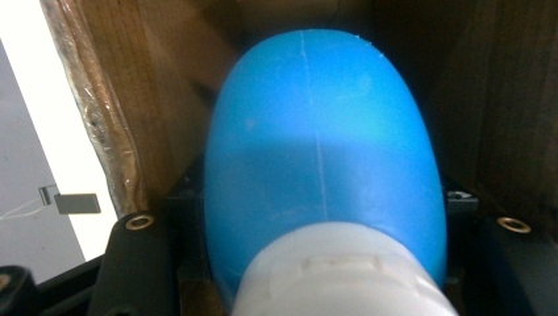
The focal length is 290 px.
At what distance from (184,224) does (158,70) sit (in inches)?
1.76

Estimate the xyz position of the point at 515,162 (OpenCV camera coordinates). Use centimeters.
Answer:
(6.1, 0.1, 7.4)

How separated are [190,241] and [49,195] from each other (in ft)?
1.073

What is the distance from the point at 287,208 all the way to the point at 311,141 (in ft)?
0.056

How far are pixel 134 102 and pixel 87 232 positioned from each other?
292 mm

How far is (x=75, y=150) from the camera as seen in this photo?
266mm

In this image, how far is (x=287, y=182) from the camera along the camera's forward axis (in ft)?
0.224

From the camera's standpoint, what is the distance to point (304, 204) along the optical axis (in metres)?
0.067

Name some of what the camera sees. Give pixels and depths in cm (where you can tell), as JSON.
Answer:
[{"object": "white cap", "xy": [341, 277]}, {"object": "blue bottle", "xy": [323, 132], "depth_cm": 7.0}, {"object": "brown cardboard walls", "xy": [145, 99], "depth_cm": 7.6}]

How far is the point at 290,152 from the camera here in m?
0.069

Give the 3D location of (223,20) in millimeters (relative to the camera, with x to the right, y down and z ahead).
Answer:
(-30, -73, 150)

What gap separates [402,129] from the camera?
0.073 metres

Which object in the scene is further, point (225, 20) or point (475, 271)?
point (225, 20)

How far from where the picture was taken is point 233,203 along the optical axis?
2.78 inches

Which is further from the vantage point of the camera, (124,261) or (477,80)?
(477,80)

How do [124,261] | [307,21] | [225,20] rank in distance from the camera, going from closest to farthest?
[124,261] → [225,20] → [307,21]

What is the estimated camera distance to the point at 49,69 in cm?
24.5

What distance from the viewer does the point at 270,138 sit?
0.071 meters
